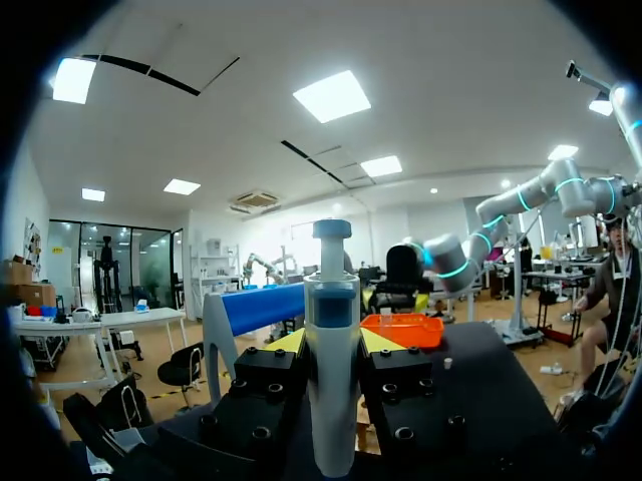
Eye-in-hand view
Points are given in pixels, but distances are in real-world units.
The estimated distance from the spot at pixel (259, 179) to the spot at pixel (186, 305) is 3.29 meters.
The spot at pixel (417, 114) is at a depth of 1.94 meters.
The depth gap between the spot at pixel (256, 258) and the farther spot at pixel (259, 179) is 0.50 meters.
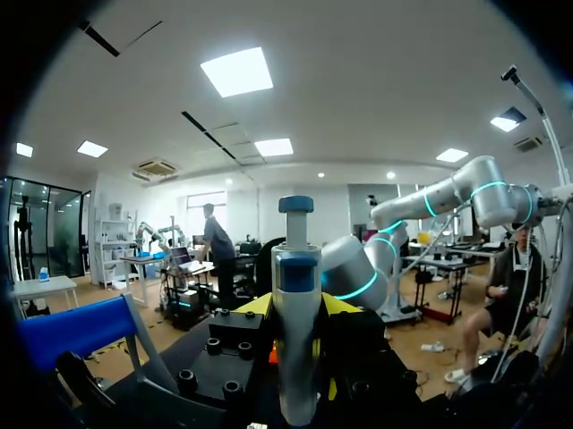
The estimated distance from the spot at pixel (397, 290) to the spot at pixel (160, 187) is 5.77 meters.
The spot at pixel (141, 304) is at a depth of 2.09 meters.
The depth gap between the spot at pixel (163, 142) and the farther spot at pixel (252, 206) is 3.06 meters.
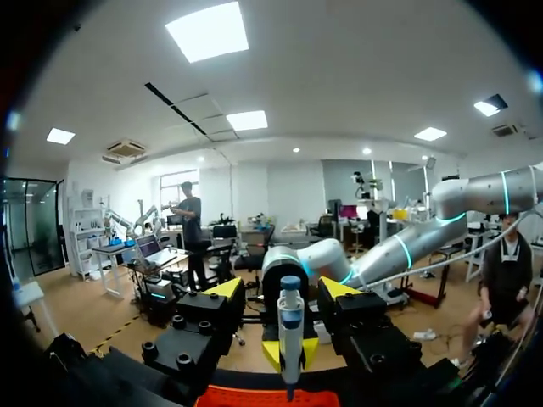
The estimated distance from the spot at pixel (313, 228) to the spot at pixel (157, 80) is 4.40 meters.
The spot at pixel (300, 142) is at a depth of 3.55 meters.
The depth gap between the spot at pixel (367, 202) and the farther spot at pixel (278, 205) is 2.99 meters.
